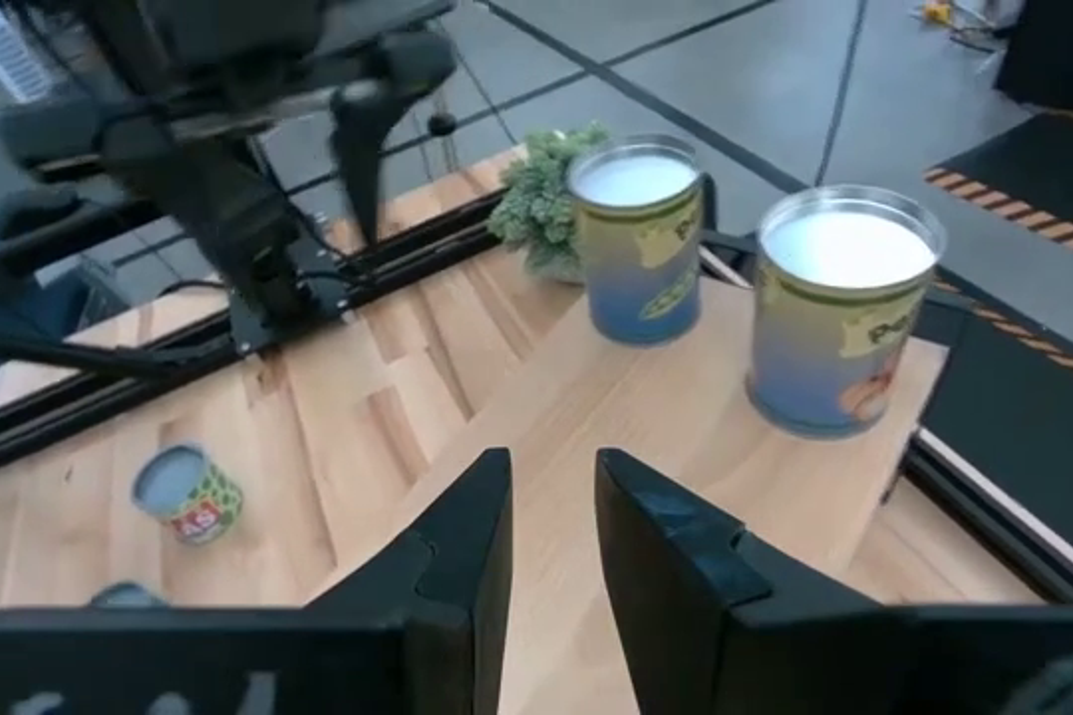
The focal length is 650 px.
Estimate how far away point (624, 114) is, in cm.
256.5
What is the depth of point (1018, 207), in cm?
174.3
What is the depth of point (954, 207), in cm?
180.2
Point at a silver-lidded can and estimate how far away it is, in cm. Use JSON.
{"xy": [189, 495], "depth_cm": 49.8}
